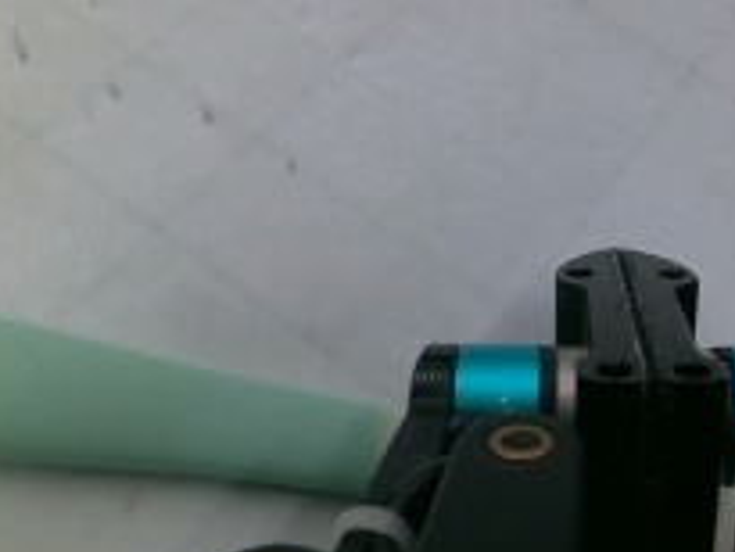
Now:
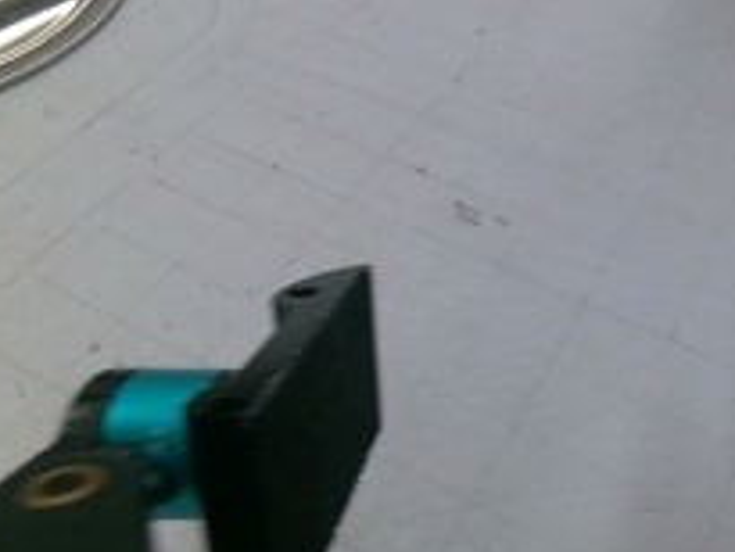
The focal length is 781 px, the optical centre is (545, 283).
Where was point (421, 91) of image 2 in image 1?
out of view
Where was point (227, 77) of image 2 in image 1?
out of view
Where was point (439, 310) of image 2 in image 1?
[492, 46]
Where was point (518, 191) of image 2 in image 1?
out of view
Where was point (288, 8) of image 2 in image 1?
out of view
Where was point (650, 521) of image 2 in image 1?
out of view
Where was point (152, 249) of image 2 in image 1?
out of view
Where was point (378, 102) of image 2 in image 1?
out of view
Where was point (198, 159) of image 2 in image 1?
out of view
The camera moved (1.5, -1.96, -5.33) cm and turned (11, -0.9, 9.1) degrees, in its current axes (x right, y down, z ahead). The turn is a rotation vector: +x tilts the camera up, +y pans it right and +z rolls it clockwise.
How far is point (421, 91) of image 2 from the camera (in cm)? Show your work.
Match in image 1: out of view, so can't triangulate
Depth by eye ~ 24.4 cm
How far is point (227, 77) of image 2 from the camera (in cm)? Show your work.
Match in image 1: out of view, so can't triangulate
Depth by eye ~ 24.1 cm
